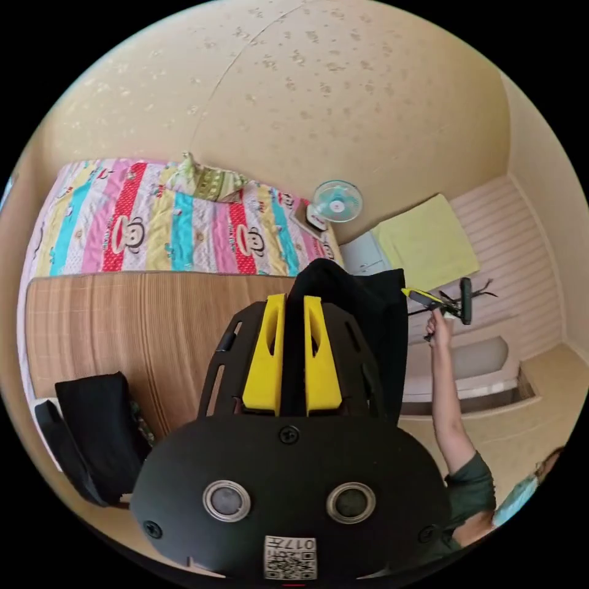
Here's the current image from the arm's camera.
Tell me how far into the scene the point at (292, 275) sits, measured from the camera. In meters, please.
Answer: I'd say 1.078 meters.
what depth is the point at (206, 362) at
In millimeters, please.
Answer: About 643 millimeters.
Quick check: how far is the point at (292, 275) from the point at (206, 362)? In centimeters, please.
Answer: That's roughly 69.8 centimeters.
